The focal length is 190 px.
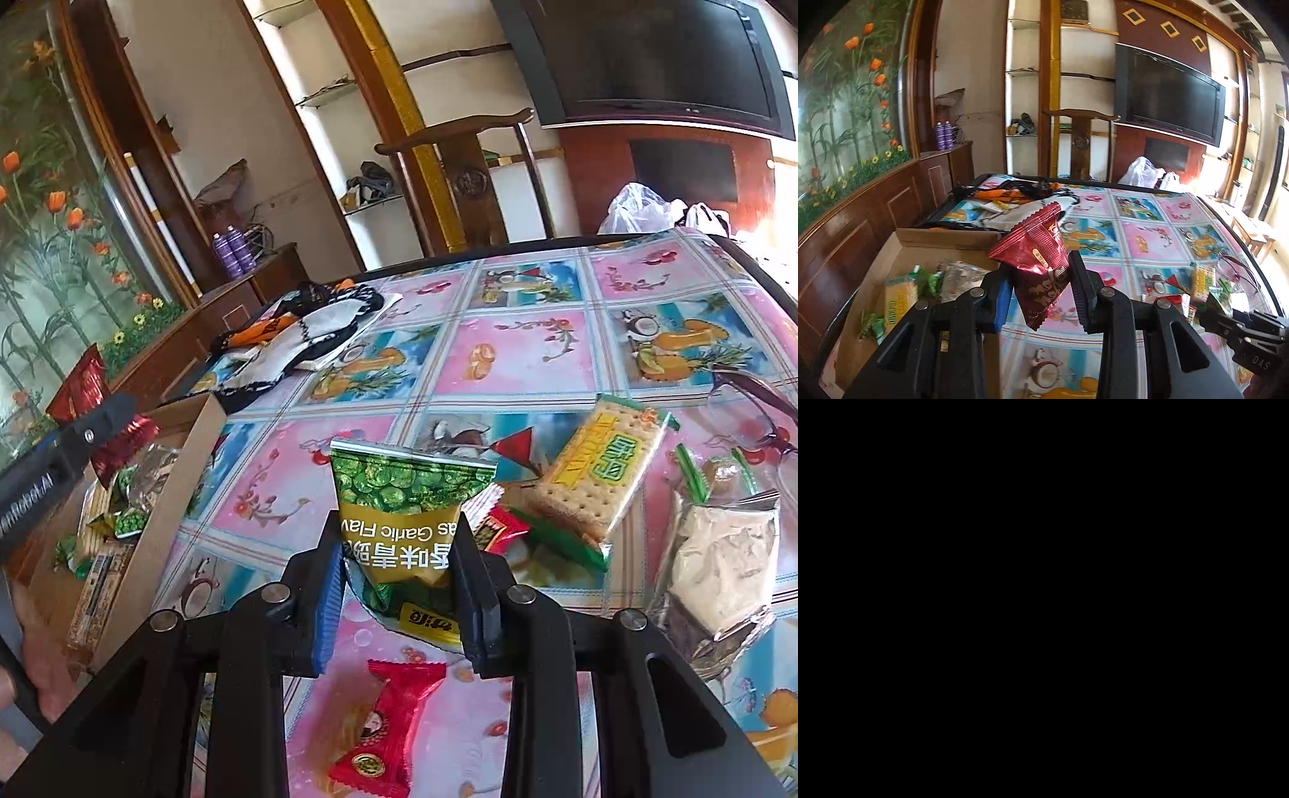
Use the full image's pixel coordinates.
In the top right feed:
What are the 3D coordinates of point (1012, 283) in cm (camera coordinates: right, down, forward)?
(-1.6, 4.0, 9.3)

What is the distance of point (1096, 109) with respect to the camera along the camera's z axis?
1324 millimetres

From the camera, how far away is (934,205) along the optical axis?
1299mm

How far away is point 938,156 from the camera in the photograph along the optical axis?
1.186m

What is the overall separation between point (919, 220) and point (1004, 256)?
1345 millimetres

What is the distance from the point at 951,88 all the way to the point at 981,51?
0.435 meters

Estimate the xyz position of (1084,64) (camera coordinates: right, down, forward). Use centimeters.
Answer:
(32.9, -112.1, 115.1)

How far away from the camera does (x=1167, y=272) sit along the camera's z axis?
0.261 metres

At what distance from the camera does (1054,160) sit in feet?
4.843

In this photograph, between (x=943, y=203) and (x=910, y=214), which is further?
(x=910, y=214)

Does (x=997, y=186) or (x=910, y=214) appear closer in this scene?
(x=997, y=186)

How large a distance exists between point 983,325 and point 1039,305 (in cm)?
3.9

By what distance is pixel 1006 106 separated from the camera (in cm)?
122.2

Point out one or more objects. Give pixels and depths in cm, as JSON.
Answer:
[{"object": "dark red foil snack packet", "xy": [1037, 261], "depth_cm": 9.4}, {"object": "wooden chair", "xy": [1080, 141], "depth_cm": 103.3}, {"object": "open cardboard box", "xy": [889, 264], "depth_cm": 23.1}]

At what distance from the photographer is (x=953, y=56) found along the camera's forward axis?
1156 mm

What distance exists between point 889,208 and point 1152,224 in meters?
1.238

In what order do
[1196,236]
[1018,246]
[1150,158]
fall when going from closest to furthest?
[1018,246] → [1196,236] → [1150,158]

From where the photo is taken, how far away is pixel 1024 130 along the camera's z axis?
135.7cm
